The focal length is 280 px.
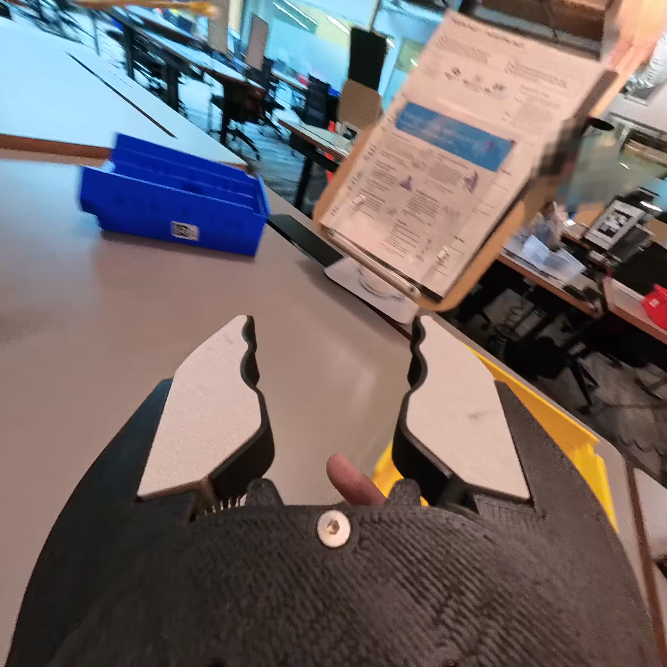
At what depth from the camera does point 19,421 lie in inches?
9.98

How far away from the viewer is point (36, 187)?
50.2cm

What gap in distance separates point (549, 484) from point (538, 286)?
176.2 cm

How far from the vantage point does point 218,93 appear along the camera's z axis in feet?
11.773

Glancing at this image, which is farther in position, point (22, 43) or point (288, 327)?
point (22, 43)

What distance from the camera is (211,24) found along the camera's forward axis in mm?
2134

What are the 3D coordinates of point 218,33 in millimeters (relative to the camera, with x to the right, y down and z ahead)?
(-907, -2362, 2203)

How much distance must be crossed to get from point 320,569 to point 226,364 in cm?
6.5

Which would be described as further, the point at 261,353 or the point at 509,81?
the point at 509,81

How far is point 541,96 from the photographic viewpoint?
46.1cm

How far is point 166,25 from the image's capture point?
9.959 ft

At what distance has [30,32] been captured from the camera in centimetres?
119.7

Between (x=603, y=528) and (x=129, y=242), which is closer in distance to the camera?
(x=603, y=528)

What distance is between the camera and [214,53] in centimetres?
335.8

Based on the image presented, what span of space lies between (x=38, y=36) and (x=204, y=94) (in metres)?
4.225

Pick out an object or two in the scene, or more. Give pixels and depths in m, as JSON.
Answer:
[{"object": "printed page", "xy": [433, 173], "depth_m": 0.503}, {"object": "blue bin", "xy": [173, 205], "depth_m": 0.476}, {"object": "grey table", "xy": [126, 306], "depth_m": 0.386}, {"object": "yellow bin", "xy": [558, 421], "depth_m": 0.387}]

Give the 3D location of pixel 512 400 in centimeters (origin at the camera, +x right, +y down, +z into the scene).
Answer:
(5.2, 1.9, 8.2)

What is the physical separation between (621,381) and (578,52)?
553.2 cm
